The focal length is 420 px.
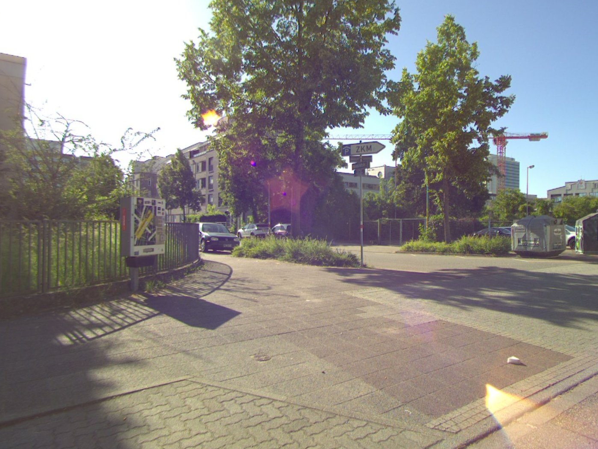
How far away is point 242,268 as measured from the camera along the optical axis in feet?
36.6

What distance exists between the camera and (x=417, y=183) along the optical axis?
50.5m

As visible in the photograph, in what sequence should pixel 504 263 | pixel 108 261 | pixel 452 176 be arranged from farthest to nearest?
pixel 452 176 → pixel 504 263 → pixel 108 261

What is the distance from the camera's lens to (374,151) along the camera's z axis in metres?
12.4

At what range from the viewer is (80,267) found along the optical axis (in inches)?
274

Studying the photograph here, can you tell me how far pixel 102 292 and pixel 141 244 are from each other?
39.6 inches

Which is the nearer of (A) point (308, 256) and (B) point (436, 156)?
(A) point (308, 256)

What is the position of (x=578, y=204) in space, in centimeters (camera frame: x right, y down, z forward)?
(5177, -359, 7646)

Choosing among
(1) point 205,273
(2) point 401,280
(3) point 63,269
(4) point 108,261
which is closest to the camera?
(3) point 63,269

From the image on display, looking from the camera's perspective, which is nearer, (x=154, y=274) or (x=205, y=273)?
(x=154, y=274)

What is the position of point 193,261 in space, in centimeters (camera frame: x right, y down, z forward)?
(-292, 98, 1197)

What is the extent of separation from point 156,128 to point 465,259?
11278 mm

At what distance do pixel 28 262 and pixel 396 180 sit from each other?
4176cm

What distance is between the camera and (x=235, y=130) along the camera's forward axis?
1590 centimetres

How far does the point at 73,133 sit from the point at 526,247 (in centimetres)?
1603

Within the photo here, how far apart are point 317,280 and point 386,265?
15.4 ft

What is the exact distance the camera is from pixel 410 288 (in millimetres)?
8331

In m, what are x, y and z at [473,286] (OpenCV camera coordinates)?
(3.62, 1.23, 8.63)

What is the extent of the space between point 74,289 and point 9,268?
0.92 m

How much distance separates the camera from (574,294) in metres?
7.84

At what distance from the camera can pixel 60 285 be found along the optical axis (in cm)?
669

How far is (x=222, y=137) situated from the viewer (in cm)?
1619

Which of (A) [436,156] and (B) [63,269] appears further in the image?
(A) [436,156]
